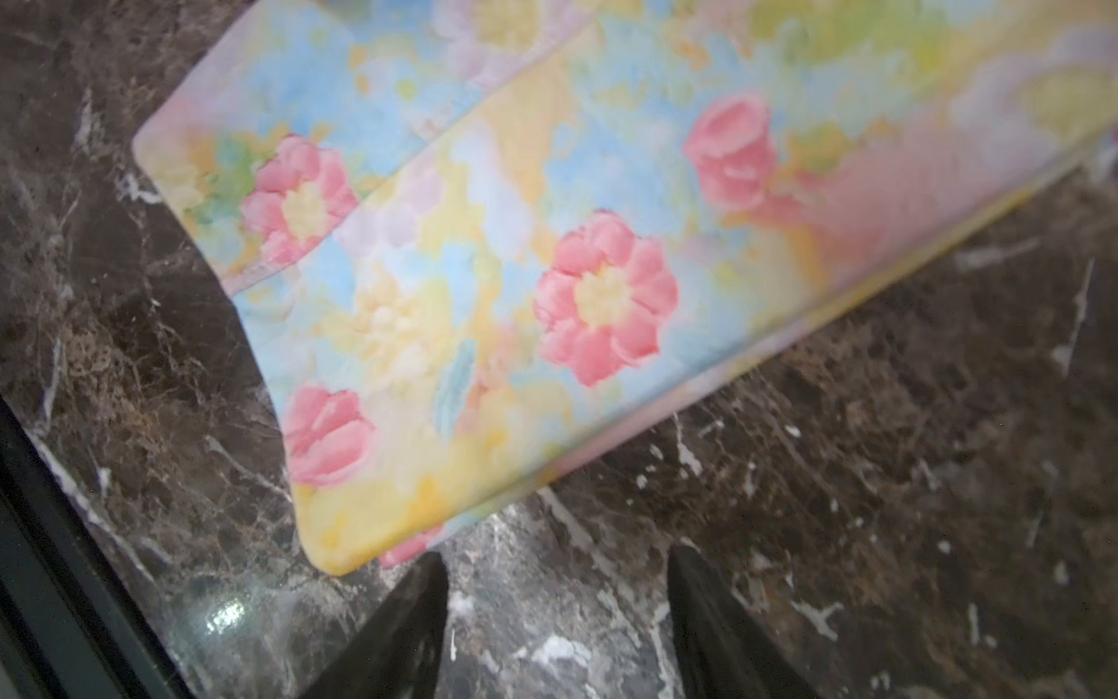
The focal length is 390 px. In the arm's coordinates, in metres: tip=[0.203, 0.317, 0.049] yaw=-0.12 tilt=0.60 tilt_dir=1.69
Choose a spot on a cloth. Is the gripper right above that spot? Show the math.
Cloth: pixel (518, 214)
Where the gripper would land: (576, 521)
Gap right in the picture: about -0.018 m
Gap up in the picture: about 0.096 m
Picture right, in the arm's axes = (cos(yaw), sin(yaw)) = (cos(-0.12), sin(-0.12)) = (0.993, -0.120)
Picture up, in the arm's axes = (-sin(yaw), cos(yaw)) = (0.120, 0.993)
Move = gap right * picture right + gap up * picture up = -0.018 * (0.993, -0.120) + 0.096 * (0.120, 0.993) = (-0.006, 0.097) m
New position = tip + move = (0.203, 0.317) + (-0.006, 0.097) = (0.197, 0.414) m
Length of the move = sqrt((-0.006)^2 + 0.097^2) = 0.097 m
Lined up (within 0.02 m)? 0.097 >= 0.02, so no
